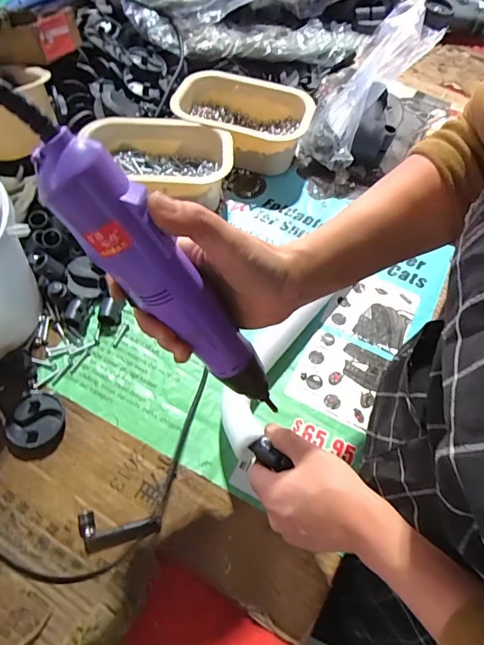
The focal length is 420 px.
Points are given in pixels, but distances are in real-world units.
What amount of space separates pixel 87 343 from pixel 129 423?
0.11 meters

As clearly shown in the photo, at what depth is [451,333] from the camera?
0.723 ft

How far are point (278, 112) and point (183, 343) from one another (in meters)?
0.52

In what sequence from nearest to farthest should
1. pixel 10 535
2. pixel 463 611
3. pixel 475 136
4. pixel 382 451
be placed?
pixel 463 611
pixel 475 136
pixel 382 451
pixel 10 535

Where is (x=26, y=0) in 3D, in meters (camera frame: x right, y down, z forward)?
(-0.356, -0.530, 0.684)

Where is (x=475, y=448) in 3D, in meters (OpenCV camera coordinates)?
(0.098, 0.053, 0.175)

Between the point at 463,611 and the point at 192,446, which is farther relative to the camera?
the point at 192,446

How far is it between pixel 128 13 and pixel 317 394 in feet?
2.23

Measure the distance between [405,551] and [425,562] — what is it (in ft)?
0.04

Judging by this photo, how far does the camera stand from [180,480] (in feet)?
1.39

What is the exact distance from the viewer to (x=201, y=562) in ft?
1.29

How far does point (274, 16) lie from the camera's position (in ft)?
2.81

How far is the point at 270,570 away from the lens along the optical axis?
0.39 meters

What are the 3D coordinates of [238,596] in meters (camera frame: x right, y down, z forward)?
(-0.003, 0.250, 0.379)

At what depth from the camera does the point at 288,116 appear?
660 millimetres

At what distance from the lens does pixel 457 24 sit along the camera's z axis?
882 mm

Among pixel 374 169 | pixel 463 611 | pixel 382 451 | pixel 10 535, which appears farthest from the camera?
pixel 374 169

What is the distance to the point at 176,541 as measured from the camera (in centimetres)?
39.9

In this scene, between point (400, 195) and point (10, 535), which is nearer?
point (400, 195)

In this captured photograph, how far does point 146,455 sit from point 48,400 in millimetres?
121

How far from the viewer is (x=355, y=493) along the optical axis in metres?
0.31

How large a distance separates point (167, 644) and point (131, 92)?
0.70m

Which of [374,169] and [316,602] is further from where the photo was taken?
[374,169]
